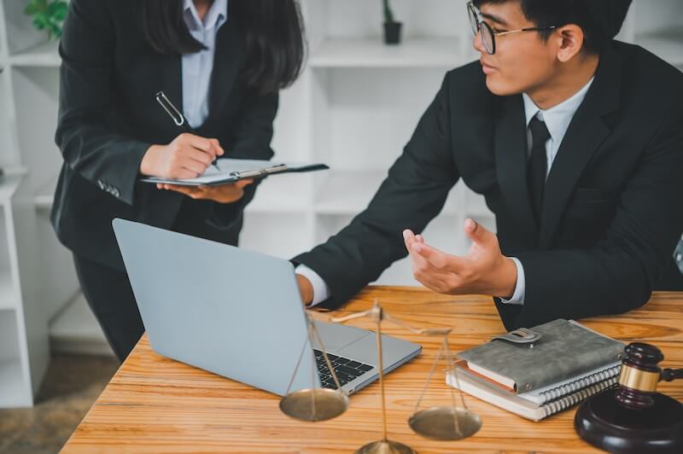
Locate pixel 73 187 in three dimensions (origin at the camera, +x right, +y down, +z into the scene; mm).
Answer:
(-656, -97, 1980)

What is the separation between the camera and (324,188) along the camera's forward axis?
298 centimetres

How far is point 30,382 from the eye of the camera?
2.67 meters

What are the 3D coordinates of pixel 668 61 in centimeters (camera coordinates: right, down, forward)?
(102, -52, 252)

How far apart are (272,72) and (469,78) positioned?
0.49 metres

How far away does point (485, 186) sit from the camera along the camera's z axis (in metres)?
1.75

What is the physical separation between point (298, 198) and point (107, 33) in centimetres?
121

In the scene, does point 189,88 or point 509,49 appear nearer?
point 509,49

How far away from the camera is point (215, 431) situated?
1.01 metres

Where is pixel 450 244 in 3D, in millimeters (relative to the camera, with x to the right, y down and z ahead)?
(432, 70, 3209)

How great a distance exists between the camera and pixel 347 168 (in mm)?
3184

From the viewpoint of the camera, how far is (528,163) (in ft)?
5.38

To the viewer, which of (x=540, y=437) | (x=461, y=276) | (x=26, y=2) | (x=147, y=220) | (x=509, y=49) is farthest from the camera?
(x=26, y=2)

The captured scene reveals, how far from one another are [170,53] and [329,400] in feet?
3.82

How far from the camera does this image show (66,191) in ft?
6.55

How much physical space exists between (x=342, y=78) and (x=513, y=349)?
6.86ft

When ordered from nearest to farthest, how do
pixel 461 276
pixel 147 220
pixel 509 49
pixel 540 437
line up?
pixel 540 437
pixel 461 276
pixel 509 49
pixel 147 220

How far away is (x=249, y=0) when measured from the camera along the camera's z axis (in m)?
1.90

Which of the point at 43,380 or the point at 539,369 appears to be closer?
the point at 539,369

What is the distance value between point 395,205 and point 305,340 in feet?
2.52

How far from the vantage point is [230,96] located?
1.97m

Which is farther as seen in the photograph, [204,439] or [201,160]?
[201,160]

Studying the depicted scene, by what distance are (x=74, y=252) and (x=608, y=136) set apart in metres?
1.28
